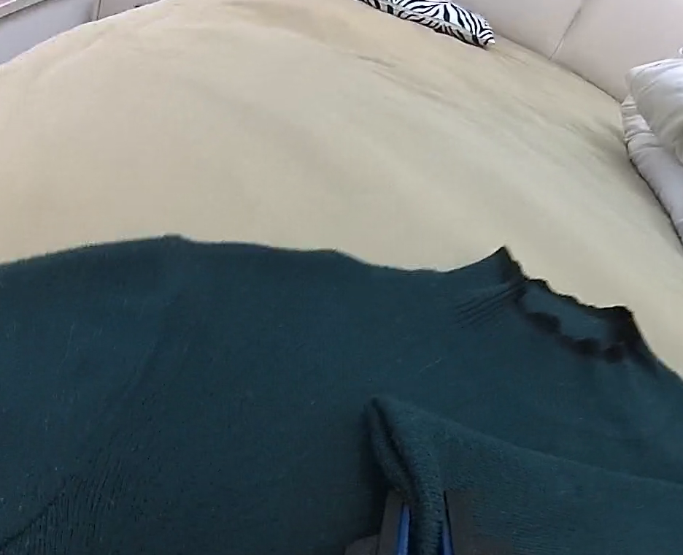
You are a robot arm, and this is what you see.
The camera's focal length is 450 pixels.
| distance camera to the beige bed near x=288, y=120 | 30 cm |
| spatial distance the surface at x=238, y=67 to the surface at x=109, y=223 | 24 cm |
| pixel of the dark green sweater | x=142, y=391 |
